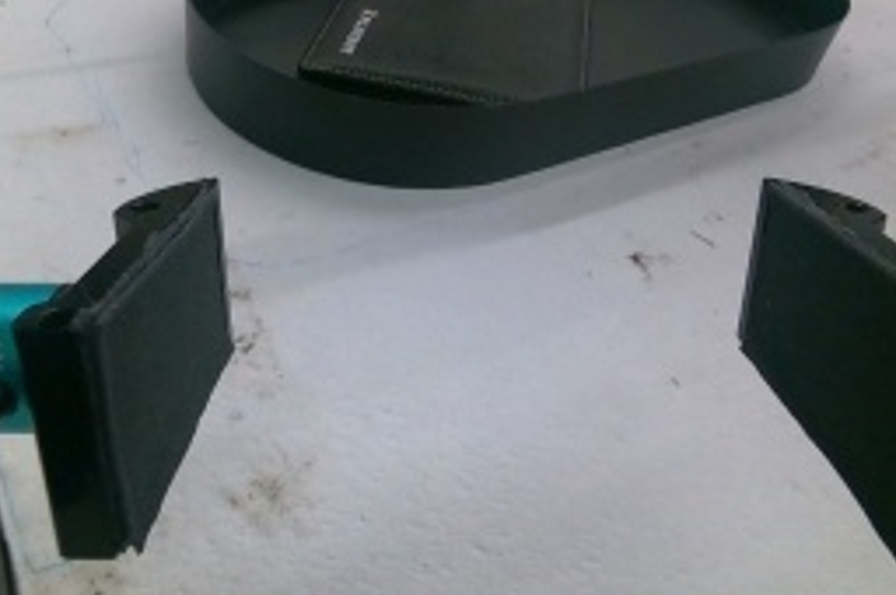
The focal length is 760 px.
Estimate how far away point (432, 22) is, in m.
0.286
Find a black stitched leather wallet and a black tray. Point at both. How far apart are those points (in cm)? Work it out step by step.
Black stitched leather wallet: pixel (460, 26), depth ≈ 28.7 cm
Black tray: pixel (722, 8), depth ≈ 37.5 cm
Gap in the image plane ≈ 13.8 cm
Depth gap = 37.5 - 28.7 = 8.8 cm
Straight-line distance = √(gap in the image plane² + depth gap²) = √(13.8² + 8.8²) = 16.4 cm
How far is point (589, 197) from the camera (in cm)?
24.5
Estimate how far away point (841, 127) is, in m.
0.304
